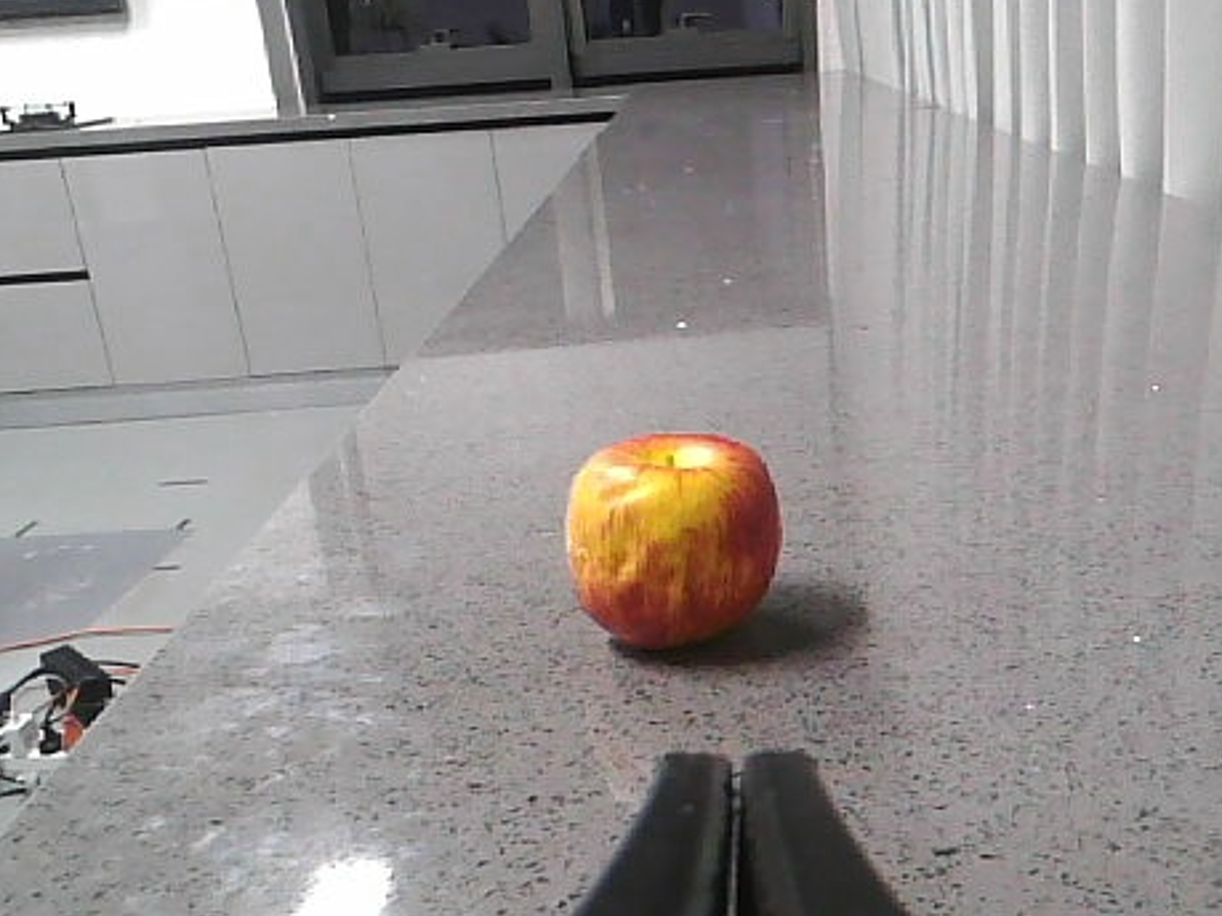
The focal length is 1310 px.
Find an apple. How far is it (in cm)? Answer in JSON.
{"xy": [672, 509], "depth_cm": 41.0}
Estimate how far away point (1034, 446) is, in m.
0.614
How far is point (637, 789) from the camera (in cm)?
36.2
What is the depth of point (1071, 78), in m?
1.644
